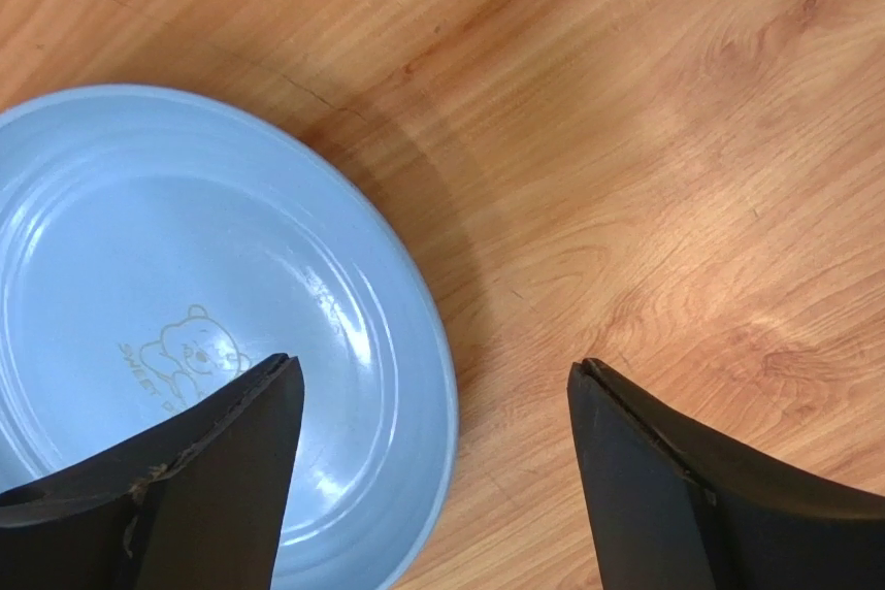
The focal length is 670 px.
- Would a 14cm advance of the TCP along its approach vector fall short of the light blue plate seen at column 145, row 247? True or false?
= false
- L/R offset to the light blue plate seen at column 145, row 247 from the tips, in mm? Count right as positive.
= -98
